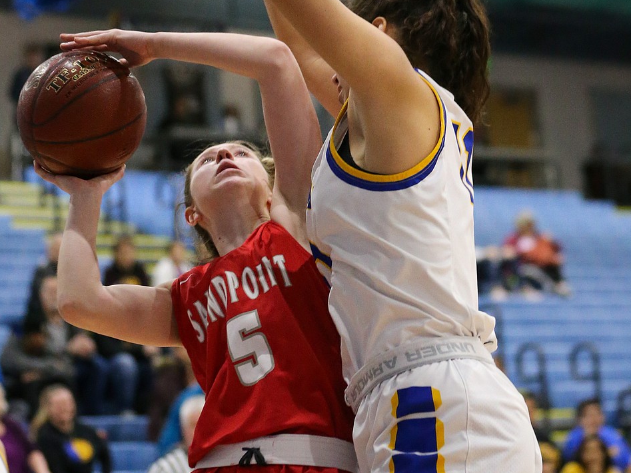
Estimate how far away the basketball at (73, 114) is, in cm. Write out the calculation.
Edges: (16, 114), (146, 114)
Real size: about 29.4 cm
Size in pixels = 146 - 16 = 130 px
Focal length: about 1450 px
Distance = focal length * real size / size in pixels = 1450 * 29.4 / 130 = 327.9 cm
